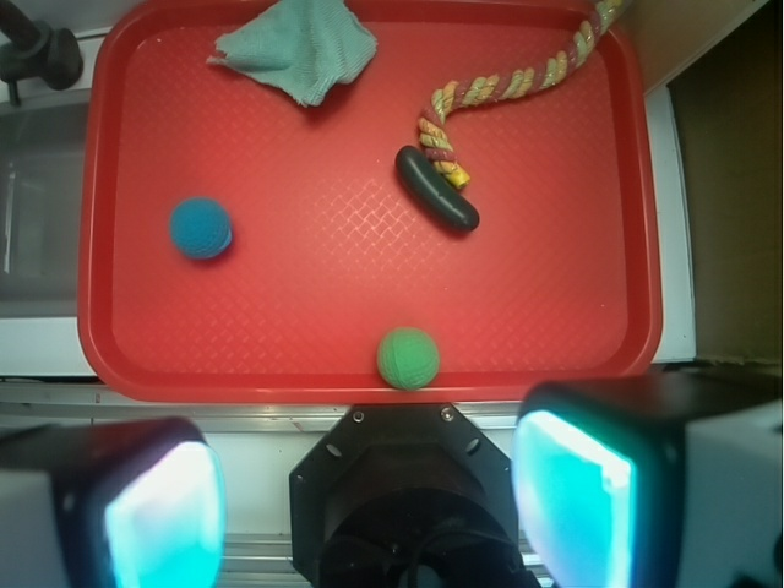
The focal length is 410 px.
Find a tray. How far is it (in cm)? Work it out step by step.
Location: (320, 282)
Edges: (83, 201), (653, 201)
Size in the image = 653 - 83 = 570 px
Actual size: about 40.1 cm
Distance = focal length * actual size / size in the image = 410 * 40.1 / 570 = 28.8 cm
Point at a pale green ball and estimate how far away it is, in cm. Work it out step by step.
Location: (407, 358)
Edges: (377, 358), (440, 358)
Size in the image = 440 - 377 = 63 px
Actual size: about 3.9 cm
Distance = focal length * actual size / size in the image = 410 * 3.9 / 63 = 25.4 cm
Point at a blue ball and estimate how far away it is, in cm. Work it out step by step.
Location: (199, 228)
Edges: (170, 228), (232, 228)
Size in the image = 232 - 170 = 62 px
Actual size: about 3.8 cm
Distance = focal length * actual size / size in the image = 410 * 3.8 / 62 = 25.1 cm
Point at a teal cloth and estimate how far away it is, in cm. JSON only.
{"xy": [297, 47], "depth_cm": 27.3}
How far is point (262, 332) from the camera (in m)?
0.278
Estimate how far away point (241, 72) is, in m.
0.283
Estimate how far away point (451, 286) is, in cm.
28.1
